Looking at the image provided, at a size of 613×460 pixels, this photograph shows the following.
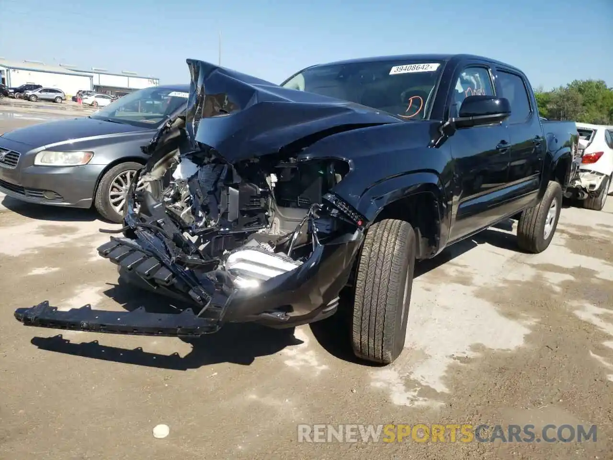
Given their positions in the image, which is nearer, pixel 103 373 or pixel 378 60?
pixel 103 373

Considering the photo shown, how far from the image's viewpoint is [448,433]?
96.8 inches

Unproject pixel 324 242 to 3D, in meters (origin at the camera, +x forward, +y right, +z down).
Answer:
(2.39, 0.09, 0.06)

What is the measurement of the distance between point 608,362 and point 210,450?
2706mm

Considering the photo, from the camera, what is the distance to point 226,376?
2828 mm

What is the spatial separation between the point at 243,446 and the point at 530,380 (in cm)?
183

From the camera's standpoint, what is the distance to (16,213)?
19.0 feet

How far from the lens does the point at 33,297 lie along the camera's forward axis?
3621mm

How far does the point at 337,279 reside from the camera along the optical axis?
2.46 meters

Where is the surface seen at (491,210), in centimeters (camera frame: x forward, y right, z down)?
(413, 158, -17)

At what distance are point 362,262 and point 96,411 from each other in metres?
1.59

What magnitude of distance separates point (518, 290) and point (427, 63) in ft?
7.44

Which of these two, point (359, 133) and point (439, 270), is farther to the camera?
point (439, 270)

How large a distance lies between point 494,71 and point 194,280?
3.47 metres

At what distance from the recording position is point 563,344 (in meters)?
3.51

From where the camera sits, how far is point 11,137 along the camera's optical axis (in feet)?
18.4

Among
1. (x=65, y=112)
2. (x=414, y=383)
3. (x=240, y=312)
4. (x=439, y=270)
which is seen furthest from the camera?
(x=65, y=112)

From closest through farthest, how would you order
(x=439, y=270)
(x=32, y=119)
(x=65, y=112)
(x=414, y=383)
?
(x=414, y=383), (x=439, y=270), (x=32, y=119), (x=65, y=112)

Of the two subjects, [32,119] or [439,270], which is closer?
[439,270]

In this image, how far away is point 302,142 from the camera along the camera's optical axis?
8.57 feet

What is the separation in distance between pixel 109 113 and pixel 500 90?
4.82m

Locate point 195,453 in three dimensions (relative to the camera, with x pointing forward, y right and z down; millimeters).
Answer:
(2207, -507, 1016)

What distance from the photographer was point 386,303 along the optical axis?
8.89ft
